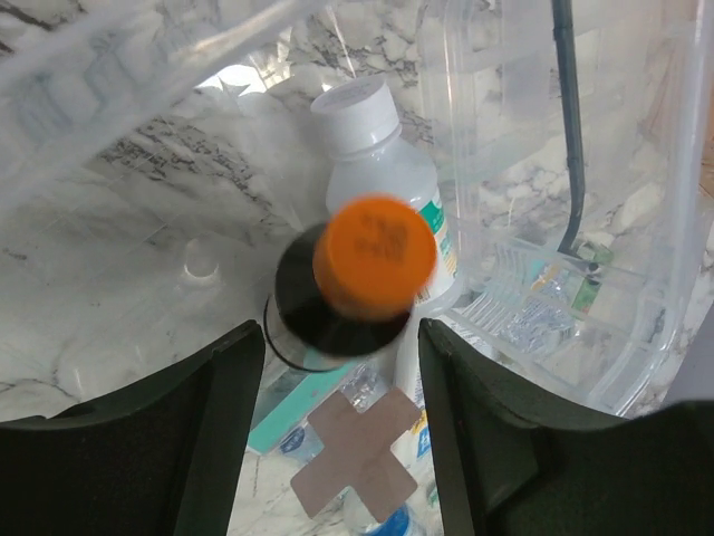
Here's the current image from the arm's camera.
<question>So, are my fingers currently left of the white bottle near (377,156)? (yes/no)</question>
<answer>Yes</answer>
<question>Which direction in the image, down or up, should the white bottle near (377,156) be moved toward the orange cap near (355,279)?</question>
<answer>Down</answer>
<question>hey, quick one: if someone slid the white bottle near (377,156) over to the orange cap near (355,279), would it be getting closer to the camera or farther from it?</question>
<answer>Closer</answer>
